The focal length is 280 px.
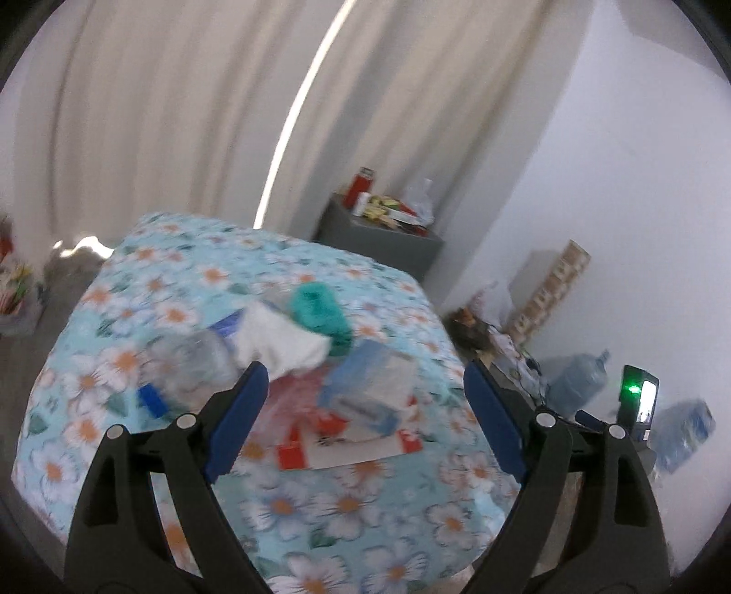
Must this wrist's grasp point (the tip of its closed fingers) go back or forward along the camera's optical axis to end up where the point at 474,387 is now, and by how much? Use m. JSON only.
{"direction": "back", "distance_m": 0.029}

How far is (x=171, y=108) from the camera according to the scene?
0.698 metres

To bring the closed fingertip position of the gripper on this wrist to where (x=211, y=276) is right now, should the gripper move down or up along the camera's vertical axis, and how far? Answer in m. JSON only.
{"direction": "up", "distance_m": 0.058}

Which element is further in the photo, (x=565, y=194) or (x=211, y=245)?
(x=565, y=194)

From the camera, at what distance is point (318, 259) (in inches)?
21.53

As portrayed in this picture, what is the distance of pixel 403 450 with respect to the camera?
28.8cm

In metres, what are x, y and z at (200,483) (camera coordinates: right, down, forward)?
(-0.040, 0.046, 0.047)

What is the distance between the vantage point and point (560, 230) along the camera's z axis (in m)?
1.437

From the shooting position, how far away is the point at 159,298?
0.298m

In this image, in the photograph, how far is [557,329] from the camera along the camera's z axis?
1.438 meters

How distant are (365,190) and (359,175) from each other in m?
0.071

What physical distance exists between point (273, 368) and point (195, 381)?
0.324ft

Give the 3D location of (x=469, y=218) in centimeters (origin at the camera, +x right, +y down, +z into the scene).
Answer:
(55.7, -39.2, 141.5)

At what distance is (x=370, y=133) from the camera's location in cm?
118.2

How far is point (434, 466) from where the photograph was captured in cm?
28.5

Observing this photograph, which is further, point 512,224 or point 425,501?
point 512,224

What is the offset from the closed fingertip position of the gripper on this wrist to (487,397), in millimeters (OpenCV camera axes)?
(44, 4, -40)

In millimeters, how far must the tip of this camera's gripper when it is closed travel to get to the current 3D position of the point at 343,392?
110

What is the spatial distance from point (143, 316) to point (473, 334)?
1.437 meters

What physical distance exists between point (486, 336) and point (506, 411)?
148.5 cm

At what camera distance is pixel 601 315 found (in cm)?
120.7

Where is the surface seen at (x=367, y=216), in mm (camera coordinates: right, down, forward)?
(2, -321, 1188)

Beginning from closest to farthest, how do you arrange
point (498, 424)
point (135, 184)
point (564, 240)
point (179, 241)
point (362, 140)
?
point (498, 424) → point (179, 241) → point (135, 184) → point (362, 140) → point (564, 240)

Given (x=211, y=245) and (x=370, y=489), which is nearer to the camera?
(x=370, y=489)

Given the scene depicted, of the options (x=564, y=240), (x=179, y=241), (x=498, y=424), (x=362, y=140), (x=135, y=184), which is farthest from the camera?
(x=564, y=240)

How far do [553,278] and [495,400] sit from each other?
5.298ft

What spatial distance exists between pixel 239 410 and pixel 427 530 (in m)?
0.269
